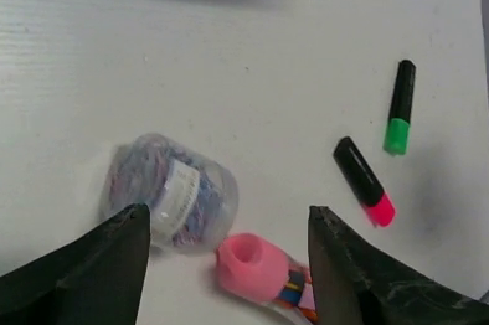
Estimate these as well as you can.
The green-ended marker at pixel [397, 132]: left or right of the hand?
Right.
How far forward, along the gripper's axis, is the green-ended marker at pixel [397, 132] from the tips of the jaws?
About 0.265 meters.
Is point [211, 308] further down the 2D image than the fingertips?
Yes.
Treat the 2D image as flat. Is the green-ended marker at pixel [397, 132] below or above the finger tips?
Above.
